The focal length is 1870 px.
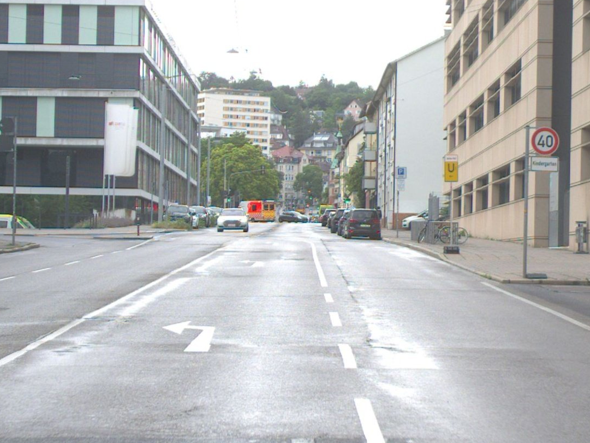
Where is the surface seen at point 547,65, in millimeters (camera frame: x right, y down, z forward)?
(10164, -6249, 75245)

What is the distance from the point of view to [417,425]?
12916mm

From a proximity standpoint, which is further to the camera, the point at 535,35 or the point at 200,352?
the point at 535,35

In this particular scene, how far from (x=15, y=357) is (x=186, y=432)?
19.5ft

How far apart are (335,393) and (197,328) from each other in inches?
307

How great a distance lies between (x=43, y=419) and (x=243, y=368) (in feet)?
13.9

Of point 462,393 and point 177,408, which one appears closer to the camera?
point 177,408

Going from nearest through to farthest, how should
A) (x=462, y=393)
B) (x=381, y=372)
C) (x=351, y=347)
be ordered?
1. (x=462, y=393)
2. (x=381, y=372)
3. (x=351, y=347)

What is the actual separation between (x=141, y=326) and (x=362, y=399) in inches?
341

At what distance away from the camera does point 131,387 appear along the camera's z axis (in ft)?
49.3

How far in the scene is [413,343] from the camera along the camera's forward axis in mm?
20522

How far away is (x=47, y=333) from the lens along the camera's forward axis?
70.7 ft

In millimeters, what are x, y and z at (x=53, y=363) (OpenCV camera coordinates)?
(-2255, 1317, 17447)

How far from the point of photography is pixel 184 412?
13.4 m

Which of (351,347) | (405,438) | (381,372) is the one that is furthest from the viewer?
(351,347)

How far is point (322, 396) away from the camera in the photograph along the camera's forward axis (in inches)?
585

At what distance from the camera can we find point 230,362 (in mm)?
17851

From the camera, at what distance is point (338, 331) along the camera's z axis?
22.0 m

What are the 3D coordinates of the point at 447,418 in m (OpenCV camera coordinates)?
(1.09, 1.40, 13.40)

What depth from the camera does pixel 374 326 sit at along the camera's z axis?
23.2 metres

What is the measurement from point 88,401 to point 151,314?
11.3m

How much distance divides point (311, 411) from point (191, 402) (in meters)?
1.03

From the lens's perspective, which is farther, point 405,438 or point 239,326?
point 239,326
